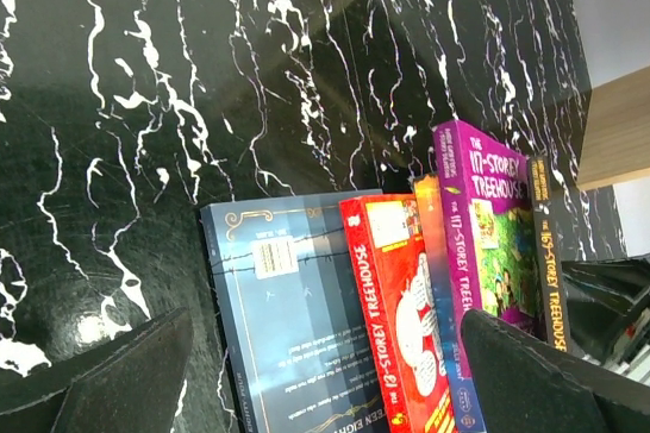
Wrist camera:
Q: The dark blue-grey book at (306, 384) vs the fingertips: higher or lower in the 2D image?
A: lower
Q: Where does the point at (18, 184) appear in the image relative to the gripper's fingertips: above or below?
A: above
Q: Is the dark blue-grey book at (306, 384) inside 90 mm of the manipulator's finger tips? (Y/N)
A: N
